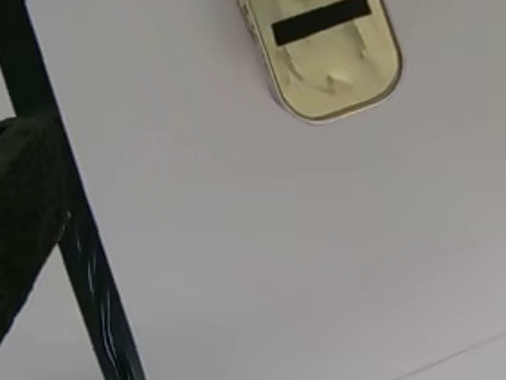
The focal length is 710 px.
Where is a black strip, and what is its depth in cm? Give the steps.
Location: (321, 20)
Endpoints: (276, 35), (367, 3)
Size in pixels = sqrt((367 - 276)^2 + (35 - 3)^2) = 96 px
True size ≈ 4.1 cm
Distance from the camera = focal length * true size / size in pixels = 710 * 4.1 / 96 = 30.3 cm
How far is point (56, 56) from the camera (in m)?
0.317
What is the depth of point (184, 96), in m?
0.329
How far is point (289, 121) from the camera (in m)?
0.340
